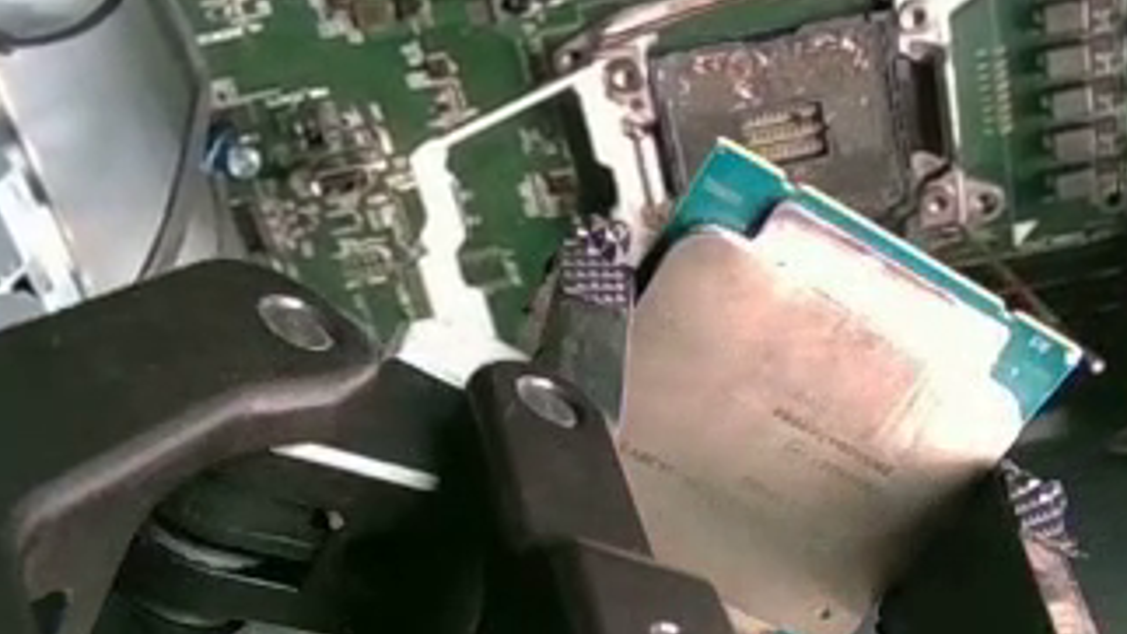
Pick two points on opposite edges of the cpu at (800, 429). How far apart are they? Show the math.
Actual size ≈ 3.7 cm
Opposite edges: (626, 327), (931, 506)
Size in the image = √((931 - 626)² + (506 - 327)²) = 354 px
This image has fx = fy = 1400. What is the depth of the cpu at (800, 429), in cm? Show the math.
Distance from the camera = focal length × actual size / size in the image = 1400 × 3.7 / 354 = 14.6 cm
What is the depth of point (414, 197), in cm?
35.5
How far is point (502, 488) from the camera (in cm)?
10.2
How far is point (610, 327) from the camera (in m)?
0.138
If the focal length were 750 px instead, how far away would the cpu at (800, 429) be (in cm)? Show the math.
Distance from the camera = focal length × actual size / size in the image = 750 × 3.7 / 354 = 7.8 cm
